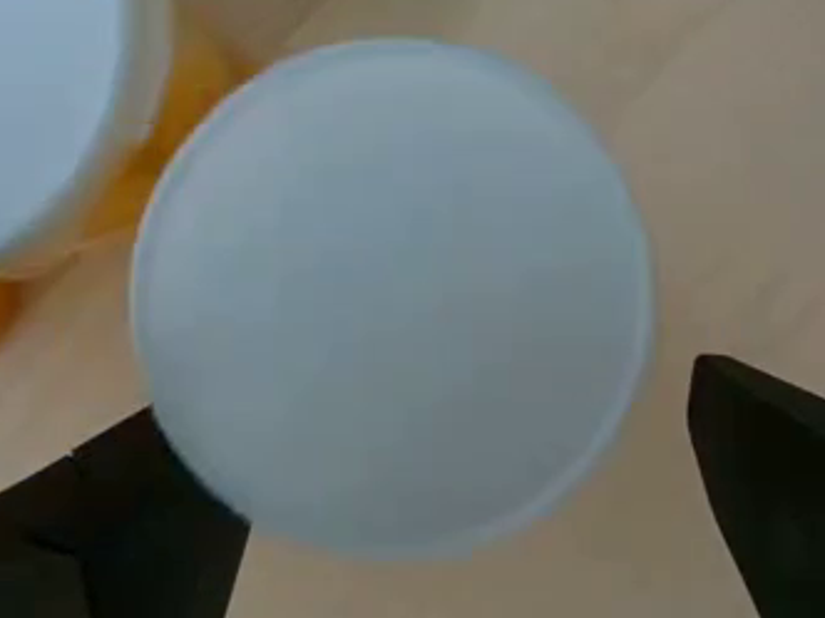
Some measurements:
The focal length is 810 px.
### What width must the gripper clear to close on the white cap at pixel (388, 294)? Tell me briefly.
Approximately 4.6 cm.

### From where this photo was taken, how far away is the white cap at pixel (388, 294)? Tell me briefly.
The white cap at pixel (388, 294) sits about 6.9 cm away.

